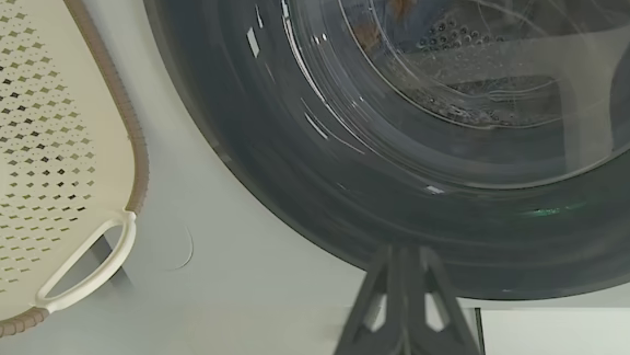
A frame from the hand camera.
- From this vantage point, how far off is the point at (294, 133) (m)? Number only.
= 0.432
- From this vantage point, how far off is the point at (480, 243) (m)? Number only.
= 0.423
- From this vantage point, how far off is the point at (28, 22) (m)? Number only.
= 0.451
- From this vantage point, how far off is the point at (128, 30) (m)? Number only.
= 0.455
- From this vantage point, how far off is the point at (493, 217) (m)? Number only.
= 0.428
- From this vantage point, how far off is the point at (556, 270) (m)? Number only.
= 0.388
